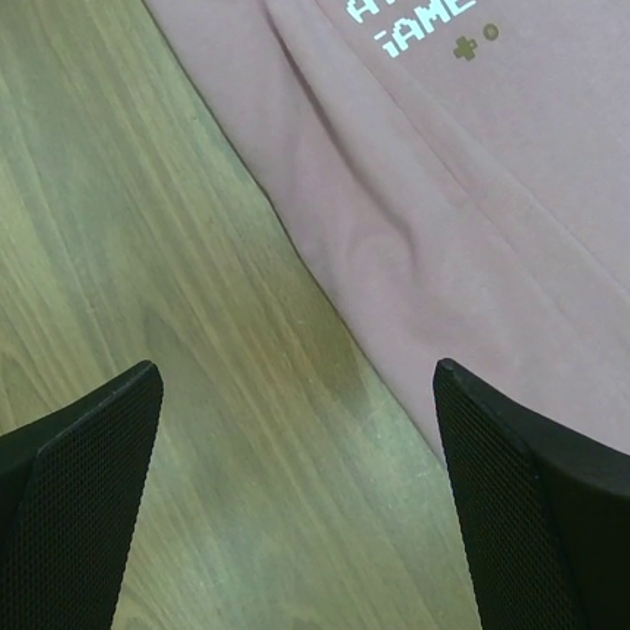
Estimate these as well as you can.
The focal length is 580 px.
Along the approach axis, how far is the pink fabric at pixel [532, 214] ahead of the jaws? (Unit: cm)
11.6
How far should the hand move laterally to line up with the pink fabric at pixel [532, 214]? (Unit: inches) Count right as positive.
4.2
